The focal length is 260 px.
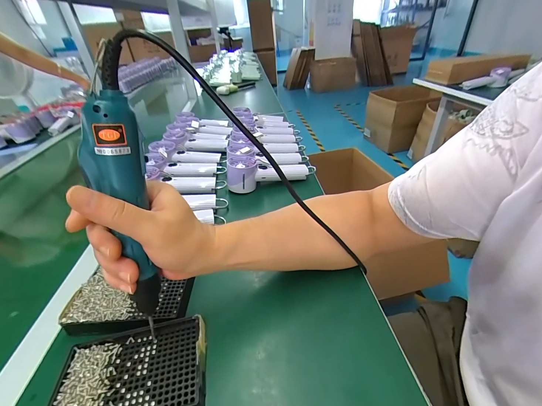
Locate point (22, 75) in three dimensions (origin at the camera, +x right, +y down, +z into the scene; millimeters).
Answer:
(-1376, -705, 1415)

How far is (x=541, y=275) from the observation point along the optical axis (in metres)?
0.214

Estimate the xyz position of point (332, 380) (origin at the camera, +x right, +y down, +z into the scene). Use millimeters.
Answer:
(61, 176, 253)

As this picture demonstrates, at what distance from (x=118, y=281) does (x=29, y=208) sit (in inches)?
52.85

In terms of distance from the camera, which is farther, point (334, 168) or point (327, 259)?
point (334, 168)

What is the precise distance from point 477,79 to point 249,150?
3.624ft

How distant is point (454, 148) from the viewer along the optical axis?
0.257 meters

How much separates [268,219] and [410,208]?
0.534 ft

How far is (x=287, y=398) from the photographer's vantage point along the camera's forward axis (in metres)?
0.242

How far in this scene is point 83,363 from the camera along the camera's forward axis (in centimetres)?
26.4

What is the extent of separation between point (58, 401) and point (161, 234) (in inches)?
7.60

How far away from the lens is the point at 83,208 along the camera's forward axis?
178 millimetres

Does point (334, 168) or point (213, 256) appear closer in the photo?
point (213, 256)

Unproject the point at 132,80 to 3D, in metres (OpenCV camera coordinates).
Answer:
(-0.982, -0.869, 1.813)

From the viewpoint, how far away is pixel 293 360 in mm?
271

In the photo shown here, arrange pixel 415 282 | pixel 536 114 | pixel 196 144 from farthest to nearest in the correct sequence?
pixel 415 282 → pixel 196 144 → pixel 536 114

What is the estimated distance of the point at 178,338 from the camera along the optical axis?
28.5cm

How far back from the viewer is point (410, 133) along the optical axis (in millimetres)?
2422

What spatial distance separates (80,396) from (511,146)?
44.2cm

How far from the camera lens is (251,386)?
0.252 metres

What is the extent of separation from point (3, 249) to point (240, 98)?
1407 millimetres

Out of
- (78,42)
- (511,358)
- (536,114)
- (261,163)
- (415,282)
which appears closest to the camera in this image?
(536,114)

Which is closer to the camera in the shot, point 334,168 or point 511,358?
point 511,358
